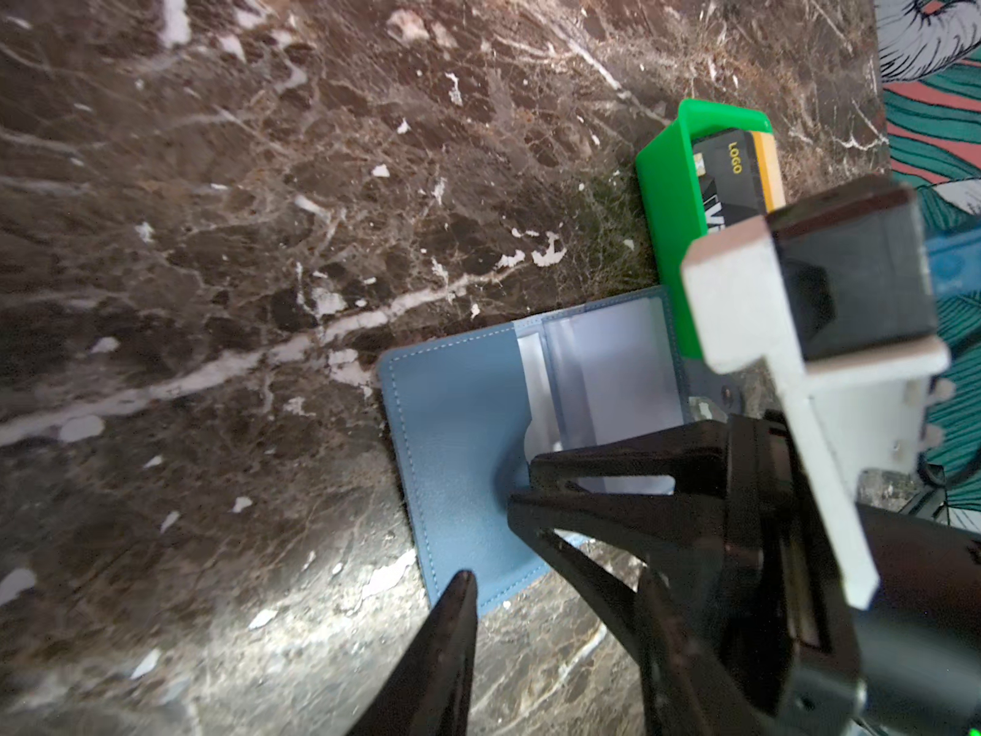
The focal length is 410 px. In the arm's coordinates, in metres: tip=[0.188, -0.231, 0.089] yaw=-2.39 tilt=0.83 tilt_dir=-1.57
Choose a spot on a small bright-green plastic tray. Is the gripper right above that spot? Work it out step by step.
Small bright-green plastic tray: pixel (672, 197)
Where the gripper would land: (424, 518)
Offset right in the picture ≈ 0.118 m
Offset up in the picture ≈ 0.140 m
Picture right, in the arm's axes = (cos(yaw), sin(yaw)) = (cos(-2.39), sin(-2.39)) = (-0.731, -0.683)
Picture up, in the arm's axes = (-sin(yaw), cos(yaw)) = (0.683, -0.731)
Move = offset right × picture right + offset up × picture up = 0.118 × (-0.731, -0.683) + 0.140 × (0.683, -0.731) = (0.009, -0.183) m
Goal = tip + move = (0.188, -0.231) + (0.009, -0.183) = (0.197, -0.414) m
Length of the move = √(0.009² + (-0.183)²) = 0.183 m
Lined up (within 0.02 m)? 0.183 ≥ 0.02, so no
